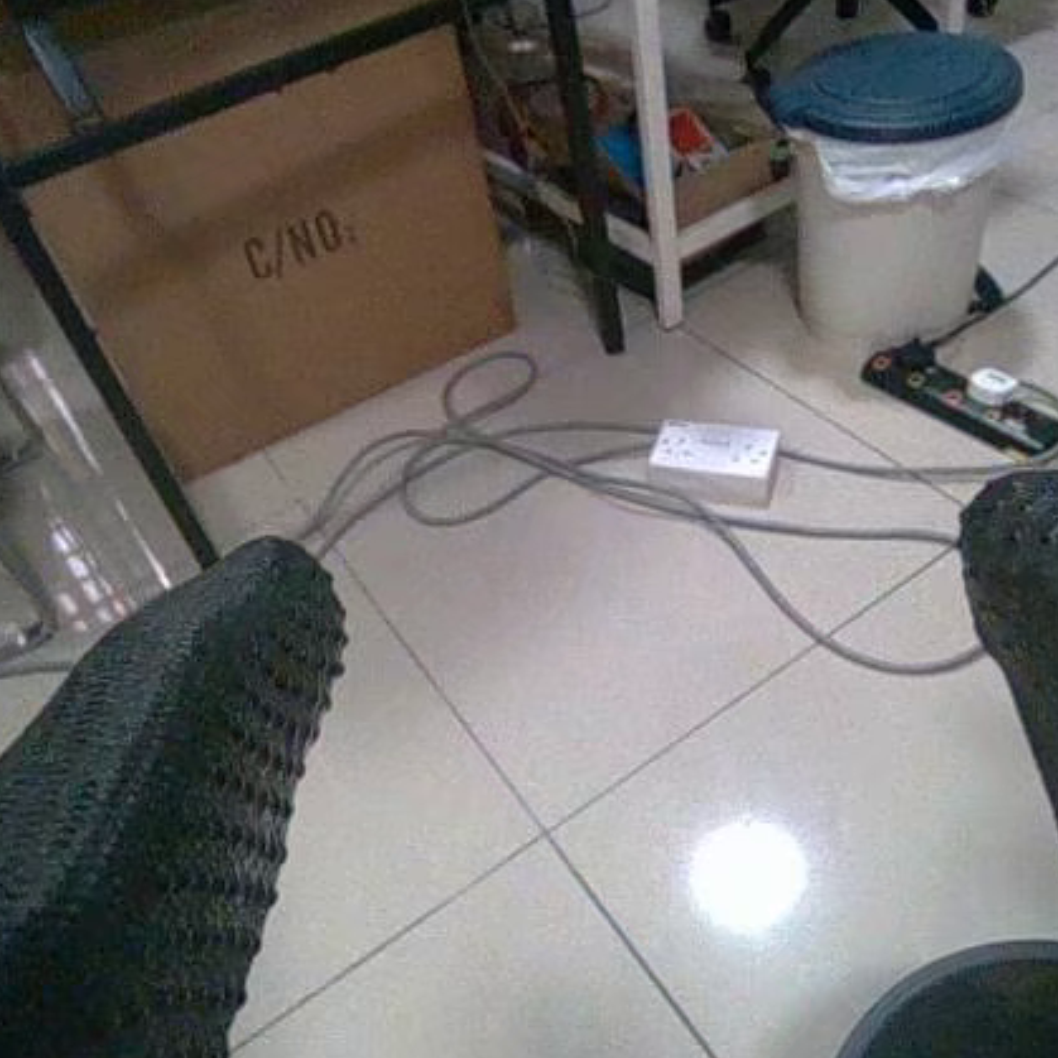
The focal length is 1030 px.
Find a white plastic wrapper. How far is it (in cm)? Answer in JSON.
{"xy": [862, 172], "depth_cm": 110.9}
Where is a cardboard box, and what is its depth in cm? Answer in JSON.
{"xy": [284, 258], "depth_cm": 118.0}
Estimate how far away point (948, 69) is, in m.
1.120
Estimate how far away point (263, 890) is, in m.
0.084
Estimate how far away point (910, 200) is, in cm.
111.6
